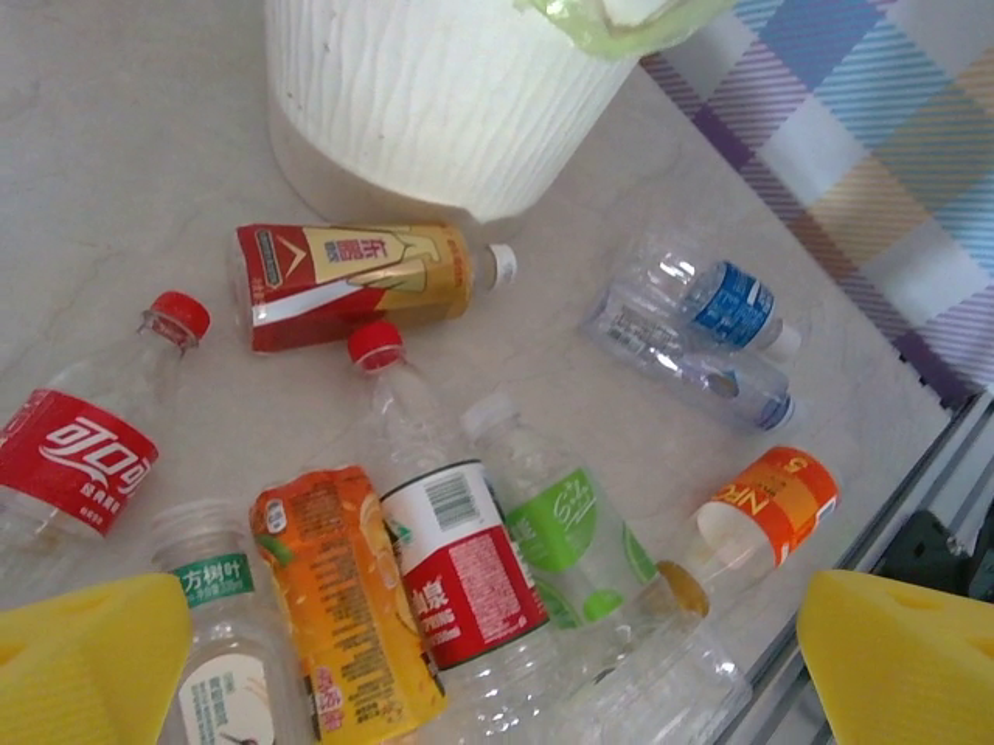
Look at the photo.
Sideways bump of the crumpled orange bottle at (334, 596) with the gripper: trailing edge is right or left, camera view?
Answer:
Right.
The crumpled orange bottle at (334, 596) should sit in the middle of the final image. Trimming is not allowed, only adding canvas: which side, left or right?
Answer:
Left.
Which side of the red-and-gold bottle at (350, 281) is its far side from the gripper, right or left, as the camera sees it?
Answer:
Left.
If you rotated this photo by 180 degrees, would the red-and-gold bottle at (350, 281) be the higher of the two, compared with the crumpled orange bottle at (334, 596)?
Answer:
No.
